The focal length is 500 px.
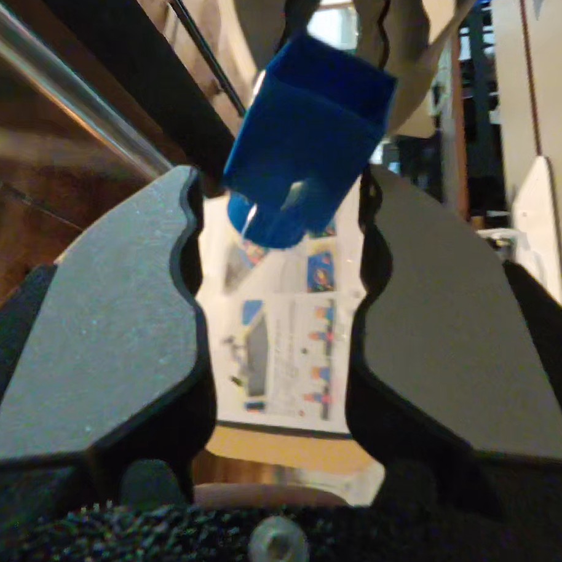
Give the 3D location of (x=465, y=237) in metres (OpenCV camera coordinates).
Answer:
(0.038, -0.010, 0.101)

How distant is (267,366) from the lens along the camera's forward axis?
579 millimetres

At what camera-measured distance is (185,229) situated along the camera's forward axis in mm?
102

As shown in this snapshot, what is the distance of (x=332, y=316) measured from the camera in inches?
21.83

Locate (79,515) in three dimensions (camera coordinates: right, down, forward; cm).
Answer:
(-2.2, 2.5, 5.9)

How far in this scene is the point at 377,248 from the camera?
0.326ft

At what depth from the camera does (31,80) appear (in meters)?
2.359

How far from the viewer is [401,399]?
0.236ft

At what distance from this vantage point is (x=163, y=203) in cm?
10.9

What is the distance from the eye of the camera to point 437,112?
200.4 centimetres

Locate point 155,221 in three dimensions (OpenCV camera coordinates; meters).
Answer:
(-0.027, -0.014, 0.103)

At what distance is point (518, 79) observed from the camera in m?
0.509
